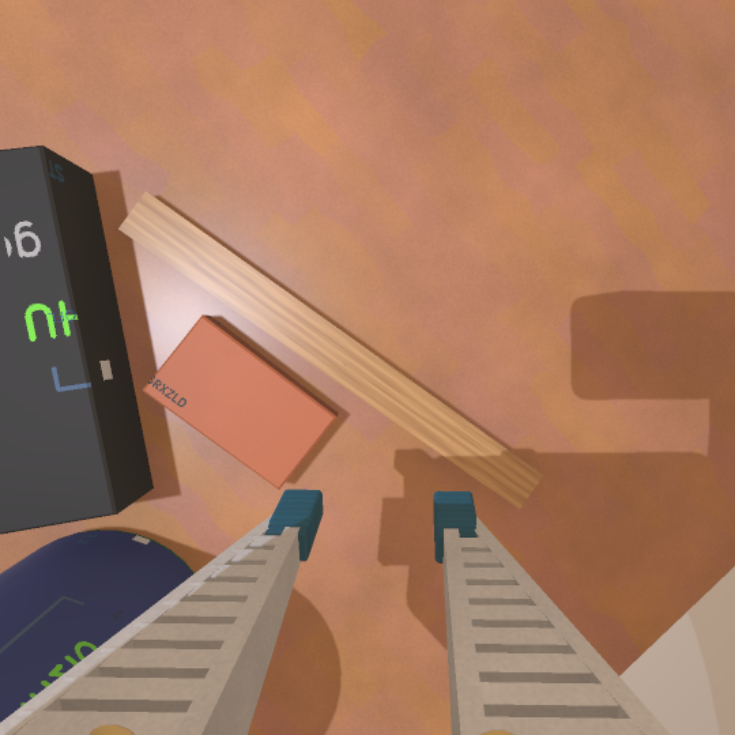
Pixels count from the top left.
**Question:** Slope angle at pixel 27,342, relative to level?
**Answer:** roughly 0°

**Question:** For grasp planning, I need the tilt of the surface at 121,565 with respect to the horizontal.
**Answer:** roughly 90°

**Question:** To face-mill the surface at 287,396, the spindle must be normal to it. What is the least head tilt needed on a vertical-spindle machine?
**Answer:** roughly 0°

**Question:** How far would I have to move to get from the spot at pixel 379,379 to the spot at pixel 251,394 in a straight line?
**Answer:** roughly 44 mm

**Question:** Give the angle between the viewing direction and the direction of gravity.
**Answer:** roughly 4°

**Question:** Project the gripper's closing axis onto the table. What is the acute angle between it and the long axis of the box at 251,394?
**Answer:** roughly 38°

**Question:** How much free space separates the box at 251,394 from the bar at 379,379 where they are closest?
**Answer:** roughly 7 mm

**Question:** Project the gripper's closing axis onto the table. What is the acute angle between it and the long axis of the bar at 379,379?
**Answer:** roughly 35°

